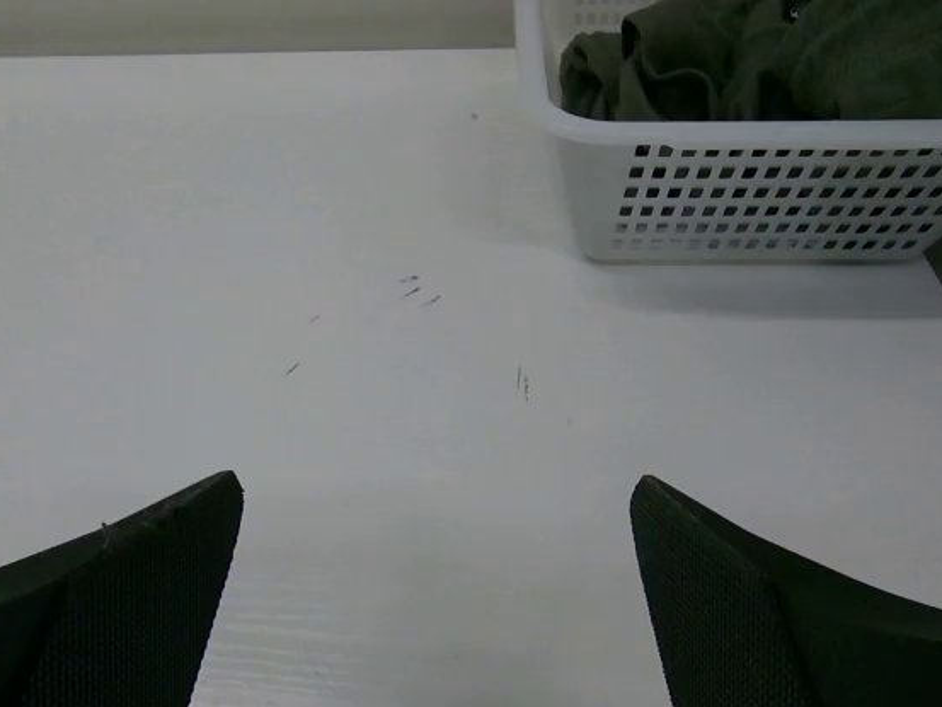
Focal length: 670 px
Input: Is the cloth at 692,60 located at the right of the gripper, in this picture? (Y/N)
Output: Y
Input: What is the depth gap between the gripper fingertips and the cloth at 692,60, along the approach direction only? Tell me briefly.
Output: Close to 29cm.
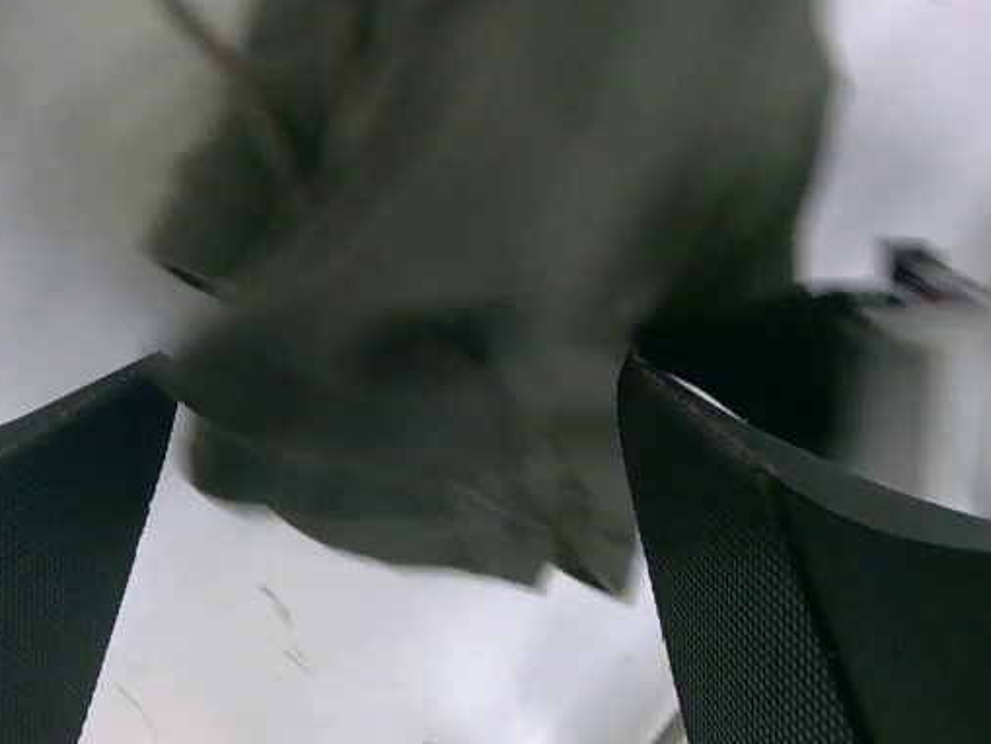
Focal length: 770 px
Input: Is the cloth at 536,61 located at the right of the gripper, in this picture? (Y/N)
Output: Y
Input: What is the depth gap between the gripper fingertips and the cloth, along the approach direction only? Tell me briefly.
Output: Close to 10cm.
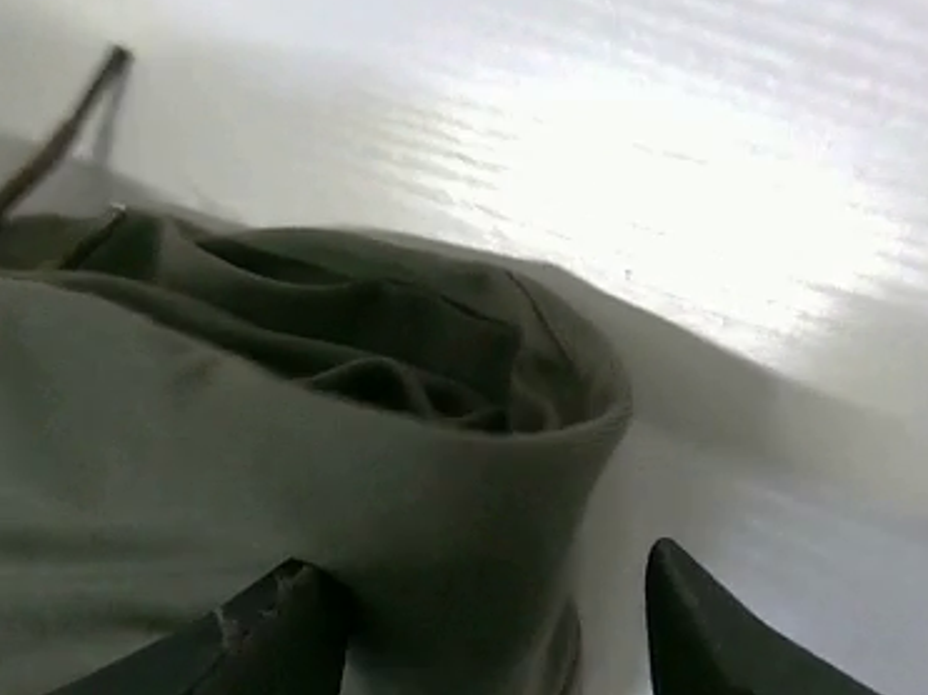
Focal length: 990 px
Input: Is the cloth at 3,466 located at the right of the gripper, in this picture? (Y/N)
Output: N
Input: What is the depth gap between the gripper fingertips and the cloth, along the approach direction only? Tell me briefly.
Output: Close to 3cm.
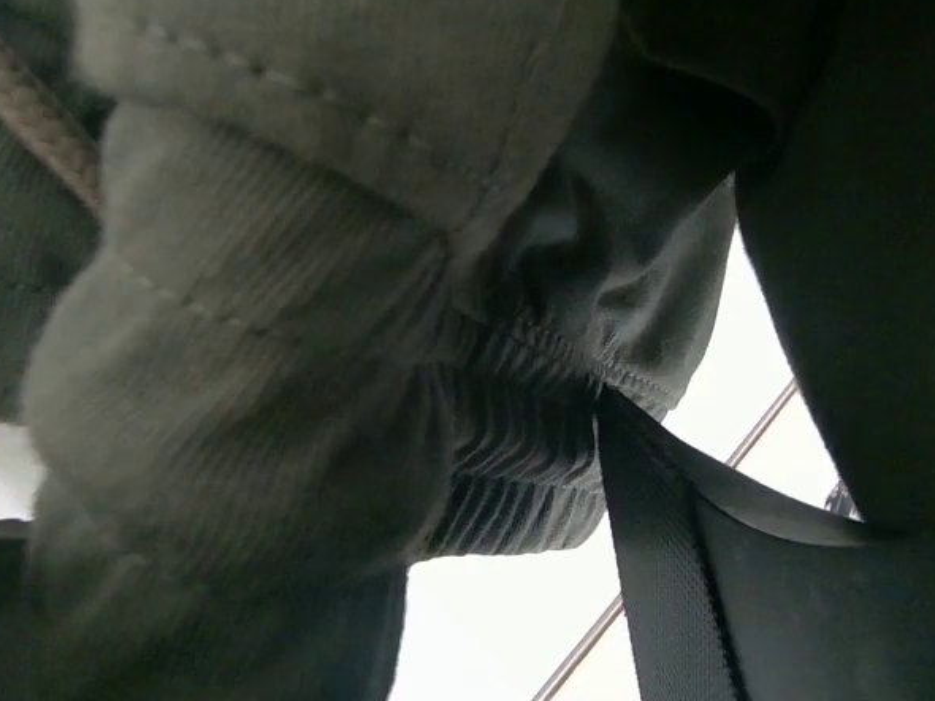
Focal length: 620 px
Input: Is the brown drawstring located at the right of the gripper, in this picture? (Y/N)
Output: N
